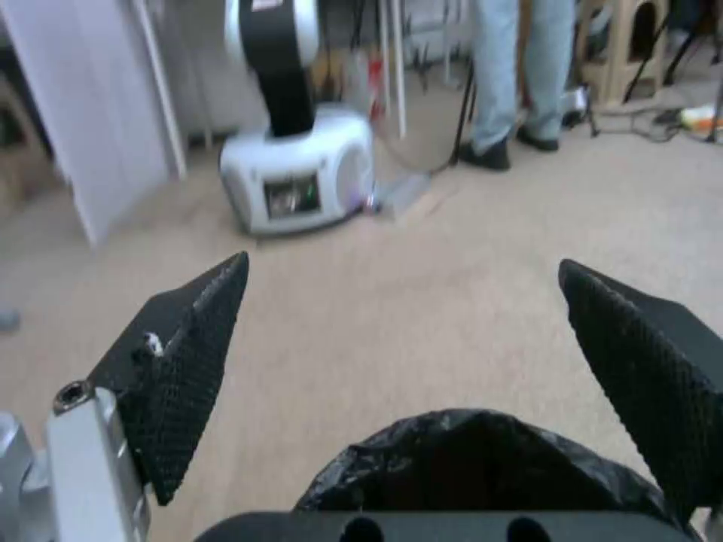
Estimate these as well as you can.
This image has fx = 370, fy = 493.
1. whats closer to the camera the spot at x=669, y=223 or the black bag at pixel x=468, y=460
Closer: the black bag at pixel x=468, y=460
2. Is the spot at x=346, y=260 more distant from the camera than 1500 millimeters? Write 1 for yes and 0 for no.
0
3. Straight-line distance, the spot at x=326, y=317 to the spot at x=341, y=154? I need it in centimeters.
Somewhere around 41.8 centimeters.
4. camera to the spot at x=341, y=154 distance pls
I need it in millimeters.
Depth: 1082 millimeters.
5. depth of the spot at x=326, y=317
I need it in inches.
That's 32.9 inches.
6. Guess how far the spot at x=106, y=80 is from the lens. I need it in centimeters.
Roughly 143.1 centimeters.
